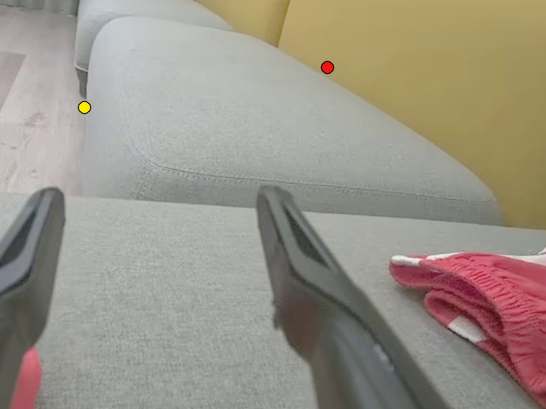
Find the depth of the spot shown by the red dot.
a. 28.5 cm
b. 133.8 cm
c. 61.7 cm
b. 133.8 cm
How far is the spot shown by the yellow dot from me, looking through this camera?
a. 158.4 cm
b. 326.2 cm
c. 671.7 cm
a. 158.4 cm
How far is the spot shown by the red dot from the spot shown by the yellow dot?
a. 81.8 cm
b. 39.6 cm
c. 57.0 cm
a. 81.8 cm
